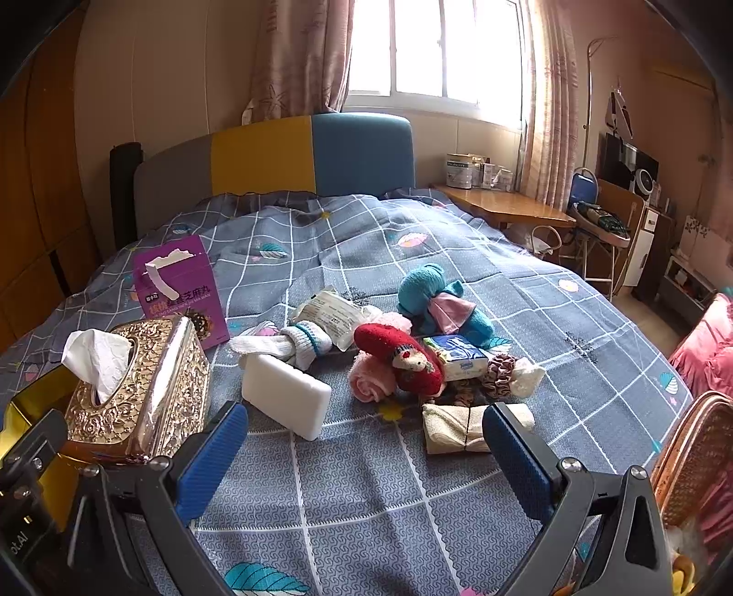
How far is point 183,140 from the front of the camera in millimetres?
873

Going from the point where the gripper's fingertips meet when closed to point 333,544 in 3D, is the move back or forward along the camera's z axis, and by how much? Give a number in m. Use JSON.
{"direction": "forward", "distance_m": 0.037}

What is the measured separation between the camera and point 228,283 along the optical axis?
0.503 metres

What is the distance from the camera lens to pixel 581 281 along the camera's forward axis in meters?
0.520

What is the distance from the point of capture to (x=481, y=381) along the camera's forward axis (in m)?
0.288

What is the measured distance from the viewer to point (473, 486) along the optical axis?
0.672ft

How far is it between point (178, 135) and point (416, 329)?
131.8 centimetres

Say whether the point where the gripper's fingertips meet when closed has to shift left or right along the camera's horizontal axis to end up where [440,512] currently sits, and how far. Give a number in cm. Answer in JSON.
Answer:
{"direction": "right", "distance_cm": 6.3}

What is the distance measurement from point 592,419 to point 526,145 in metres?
1.491

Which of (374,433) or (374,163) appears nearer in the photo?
(374,433)

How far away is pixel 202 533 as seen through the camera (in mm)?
157

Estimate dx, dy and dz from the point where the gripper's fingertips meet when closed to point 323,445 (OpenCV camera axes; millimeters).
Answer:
(-40, 81, 116)

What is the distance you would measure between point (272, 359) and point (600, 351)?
475mm

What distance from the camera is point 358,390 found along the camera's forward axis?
28.9 cm

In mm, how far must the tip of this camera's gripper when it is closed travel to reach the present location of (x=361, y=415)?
159

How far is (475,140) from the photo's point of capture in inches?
46.45

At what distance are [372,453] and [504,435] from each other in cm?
17.7

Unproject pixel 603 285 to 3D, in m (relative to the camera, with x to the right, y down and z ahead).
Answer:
(1.700, -0.249, 1.453)

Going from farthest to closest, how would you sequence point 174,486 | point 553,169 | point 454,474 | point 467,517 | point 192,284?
point 553,169
point 192,284
point 454,474
point 467,517
point 174,486

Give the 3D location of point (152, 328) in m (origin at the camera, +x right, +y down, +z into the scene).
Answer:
(-0.206, 0.008, 0.217)

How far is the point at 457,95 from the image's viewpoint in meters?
1.067

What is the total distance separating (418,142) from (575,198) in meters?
1.100

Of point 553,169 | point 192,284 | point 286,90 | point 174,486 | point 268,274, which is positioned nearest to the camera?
point 174,486

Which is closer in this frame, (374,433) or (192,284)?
(374,433)

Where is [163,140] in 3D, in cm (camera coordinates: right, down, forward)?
(-91.6, -81.7, 83.6)

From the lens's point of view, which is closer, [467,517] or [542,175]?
[467,517]

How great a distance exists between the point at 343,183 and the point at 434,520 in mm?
988
